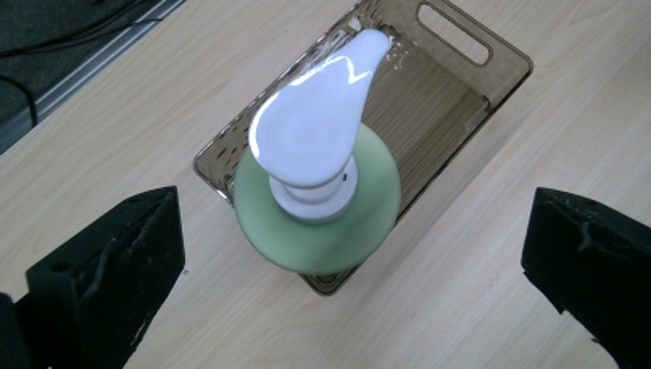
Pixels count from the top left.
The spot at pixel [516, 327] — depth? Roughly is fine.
0.32 m
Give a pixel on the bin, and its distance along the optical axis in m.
[508, 76], 0.32 m
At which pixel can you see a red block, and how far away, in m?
Not in the image
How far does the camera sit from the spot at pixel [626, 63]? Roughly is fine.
0.38 m
